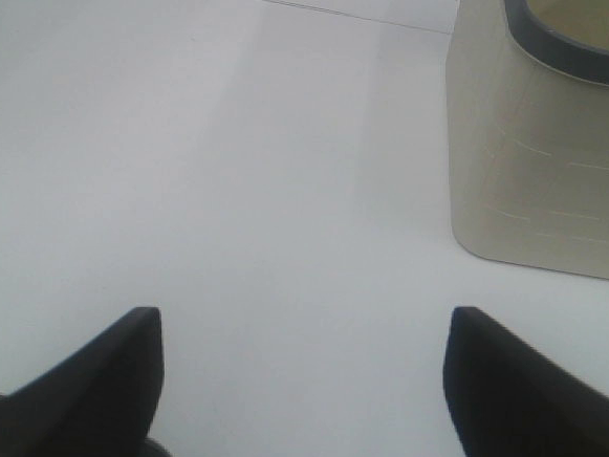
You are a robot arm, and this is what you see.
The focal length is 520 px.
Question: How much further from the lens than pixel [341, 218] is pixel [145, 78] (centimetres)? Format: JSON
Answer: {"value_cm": 10.2}

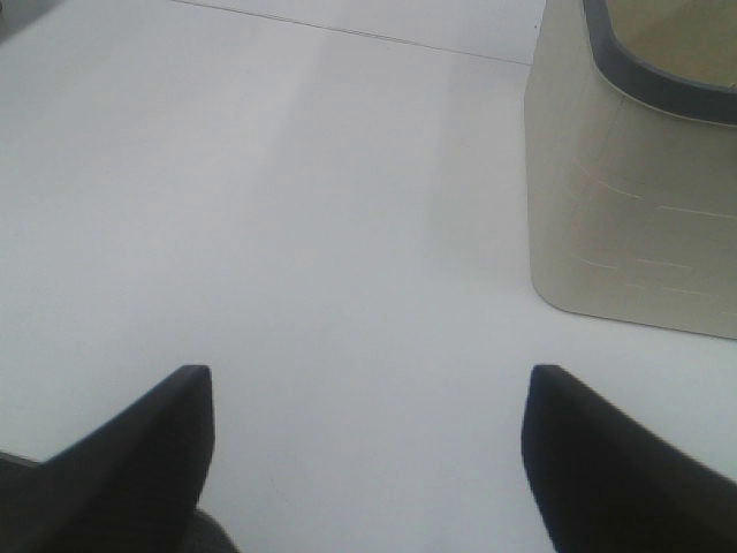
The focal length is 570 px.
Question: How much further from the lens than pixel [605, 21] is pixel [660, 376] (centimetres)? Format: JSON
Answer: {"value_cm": 9.3}

